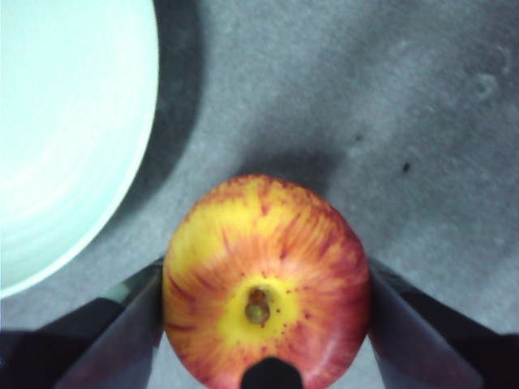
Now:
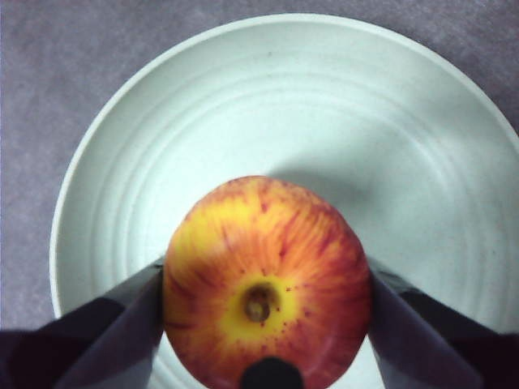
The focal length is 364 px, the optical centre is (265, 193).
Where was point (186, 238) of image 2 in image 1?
moved
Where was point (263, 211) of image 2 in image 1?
moved
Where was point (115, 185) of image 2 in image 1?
out of view
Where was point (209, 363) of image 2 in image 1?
moved
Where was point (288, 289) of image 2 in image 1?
moved
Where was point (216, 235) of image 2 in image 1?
moved
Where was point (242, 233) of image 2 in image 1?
moved
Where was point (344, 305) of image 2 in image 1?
moved
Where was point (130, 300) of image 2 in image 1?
on the gripper
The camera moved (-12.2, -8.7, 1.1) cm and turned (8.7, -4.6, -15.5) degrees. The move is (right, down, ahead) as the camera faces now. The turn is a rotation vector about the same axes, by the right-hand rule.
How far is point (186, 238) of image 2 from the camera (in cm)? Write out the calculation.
Match in image 1: it moved, so can't triangulate
Depth ≈ 10.2 cm
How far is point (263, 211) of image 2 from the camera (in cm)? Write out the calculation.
Match in image 1: it moved, so can't triangulate
Depth ≈ 9.9 cm
